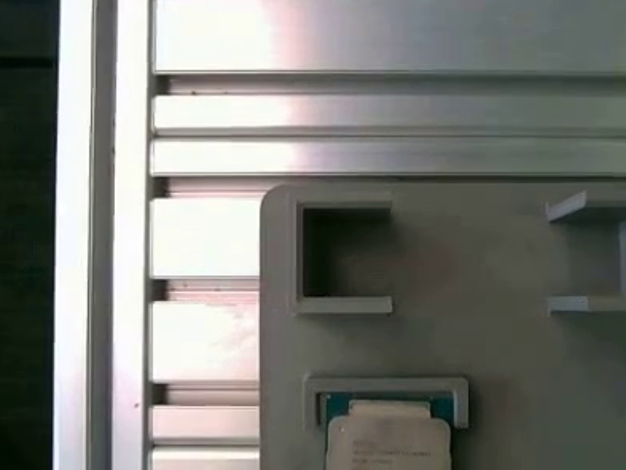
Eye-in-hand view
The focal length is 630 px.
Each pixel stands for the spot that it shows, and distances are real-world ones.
The spot at pixel 384,378 and the spot at pixel 324,209: distance?

69 millimetres

Which is farther from the spot the photo was taken from, the spot at pixel 228,316 or the spot at pixel 39,293?

the spot at pixel 39,293

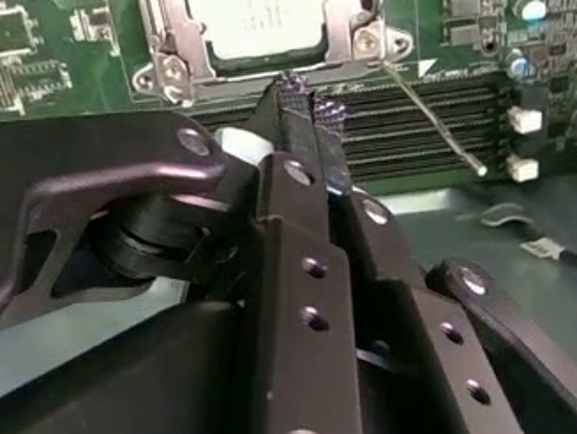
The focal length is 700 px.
The spot at pixel 175,237 and the spot at pixel 193,309: distance?

25 millimetres

Which is farther from the spot the photo was taken from, the spot at pixel 37,203 or the spot at pixel 175,237?

the spot at pixel 175,237

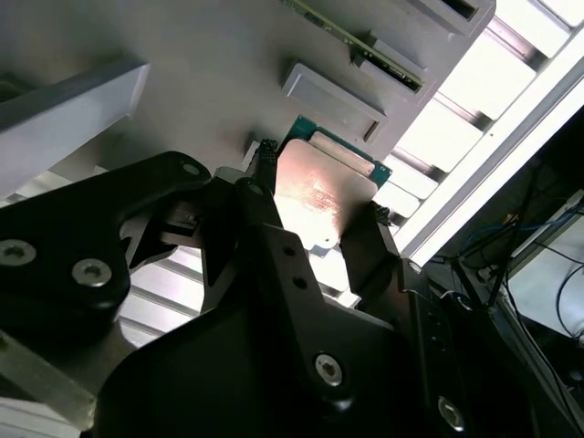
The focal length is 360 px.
The spot at pixel 242,31 and the spot at pixel 564,179: distance?

1263 millimetres

Which is farther from the spot the photo was taken from, the spot at pixel 447,149 or the spot at pixel 242,31?

the spot at pixel 447,149

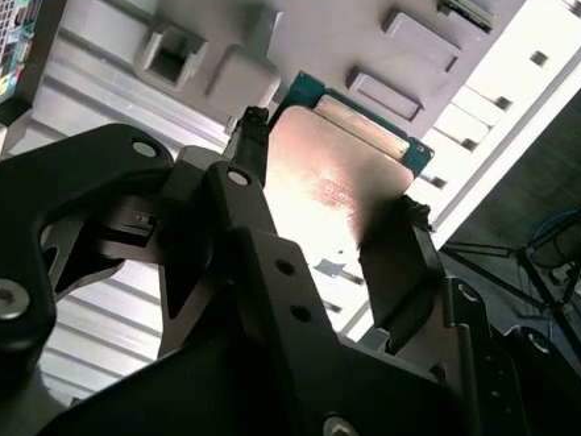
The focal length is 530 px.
The spot at pixel 12,123 and the spot at pixel 116,216: distance?

314 millimetres

Which is farther from the spot the photo was taken from, the spot at pixel 12,123 or the spot at pixel 116,216?

the spot at pixel 12,123

